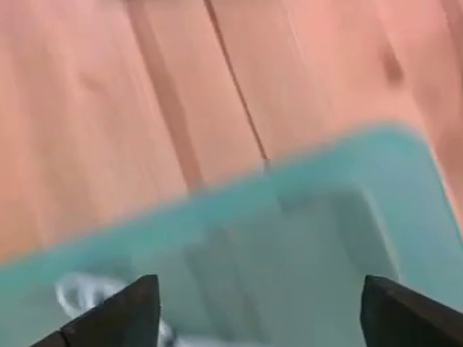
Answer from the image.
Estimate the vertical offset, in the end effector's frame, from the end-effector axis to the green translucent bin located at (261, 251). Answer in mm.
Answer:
39 down
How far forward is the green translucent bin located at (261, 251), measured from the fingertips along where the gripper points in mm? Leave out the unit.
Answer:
117
